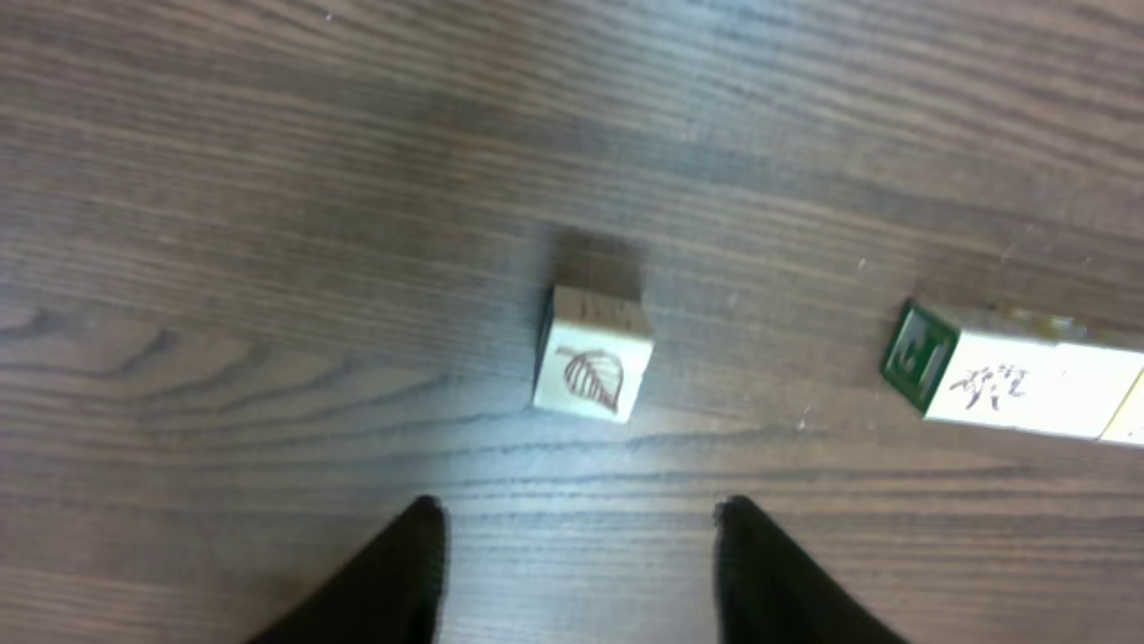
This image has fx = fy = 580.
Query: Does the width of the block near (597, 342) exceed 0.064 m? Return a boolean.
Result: false
